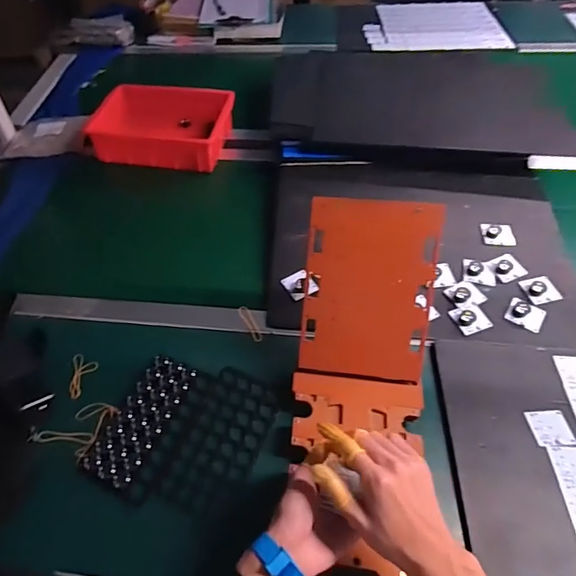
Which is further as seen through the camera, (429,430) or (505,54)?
(505,54)

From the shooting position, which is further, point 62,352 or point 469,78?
point 469,78

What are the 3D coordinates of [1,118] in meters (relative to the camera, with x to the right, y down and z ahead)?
(-0.652, -0.387, 0.955)

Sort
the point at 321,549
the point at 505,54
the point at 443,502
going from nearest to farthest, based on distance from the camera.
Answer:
the point at 321,549 < the point at 443,502 < the point at 505,54

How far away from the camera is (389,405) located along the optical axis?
0.627 m

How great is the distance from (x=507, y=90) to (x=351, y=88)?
1.216 feet

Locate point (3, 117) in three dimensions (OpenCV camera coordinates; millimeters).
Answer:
(-649, -388, 954)

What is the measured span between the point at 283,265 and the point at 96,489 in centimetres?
43.7

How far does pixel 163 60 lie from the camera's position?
1279 millimetres

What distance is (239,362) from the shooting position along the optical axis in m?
0.688

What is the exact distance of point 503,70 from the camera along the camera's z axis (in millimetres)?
1209

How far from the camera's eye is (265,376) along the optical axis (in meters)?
0.677

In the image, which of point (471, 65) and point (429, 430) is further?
point (471, 65)

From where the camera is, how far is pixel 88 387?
0.652m

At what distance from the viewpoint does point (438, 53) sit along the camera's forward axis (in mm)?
1247

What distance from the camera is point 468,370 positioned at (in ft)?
2.272

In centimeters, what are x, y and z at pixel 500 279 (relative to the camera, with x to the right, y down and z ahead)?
(33.4, -1.5, 78.3)

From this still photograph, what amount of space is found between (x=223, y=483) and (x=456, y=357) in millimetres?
374

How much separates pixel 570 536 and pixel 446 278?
365 millimetres

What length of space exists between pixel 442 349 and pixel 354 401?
0.168 metres

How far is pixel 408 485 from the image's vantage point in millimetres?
443

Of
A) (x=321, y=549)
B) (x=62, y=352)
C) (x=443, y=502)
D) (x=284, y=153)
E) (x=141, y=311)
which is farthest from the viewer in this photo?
(x=284, y=153)

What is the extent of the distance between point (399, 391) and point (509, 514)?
6.87 inches
